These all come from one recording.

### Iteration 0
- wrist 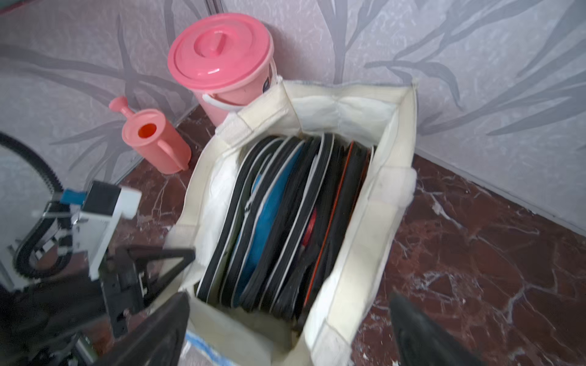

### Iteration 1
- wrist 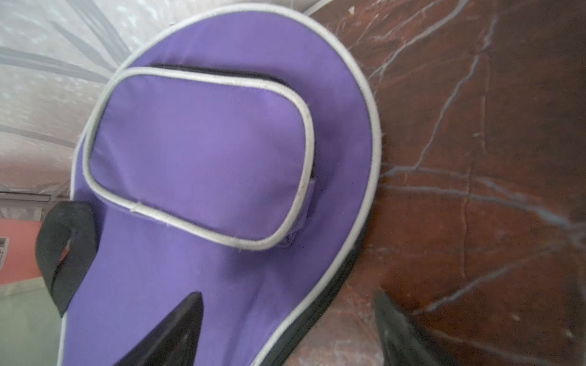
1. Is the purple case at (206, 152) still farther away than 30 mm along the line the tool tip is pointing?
yes
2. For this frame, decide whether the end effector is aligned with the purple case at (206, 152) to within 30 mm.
no
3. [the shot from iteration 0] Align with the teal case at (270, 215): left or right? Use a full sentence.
With respect to the fingers, the teal case at (270, 215) is located on the left.

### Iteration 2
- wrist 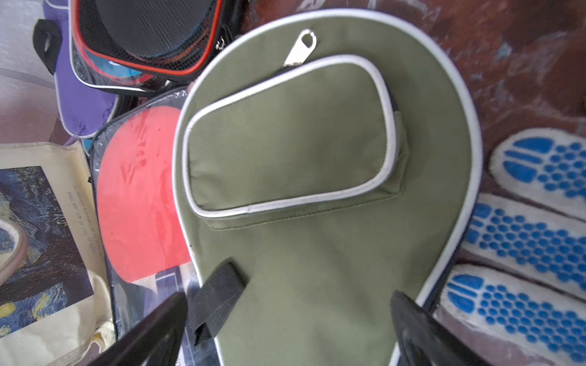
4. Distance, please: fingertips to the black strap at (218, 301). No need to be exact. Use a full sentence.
The distance from the fingertips to the black strap at (218, 301) is 69 mm.
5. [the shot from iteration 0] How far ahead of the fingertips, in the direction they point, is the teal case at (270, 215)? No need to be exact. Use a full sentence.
The gripper's remaining advance to be level with the teal case at (270, 215) is 178 mm.
